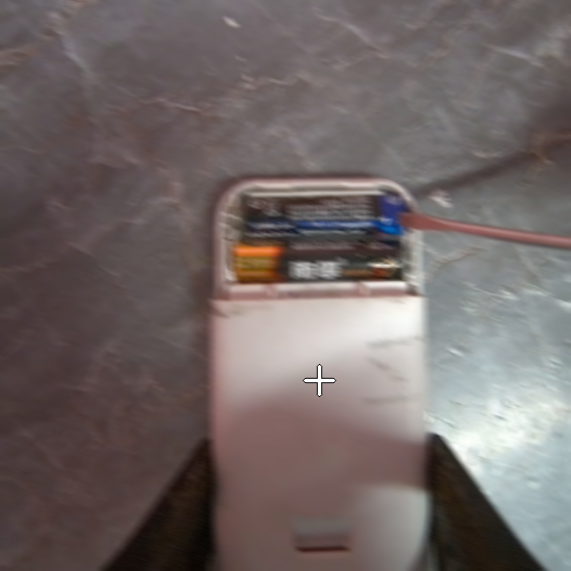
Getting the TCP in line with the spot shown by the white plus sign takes 0.1 cm right and 2.6 cm up.
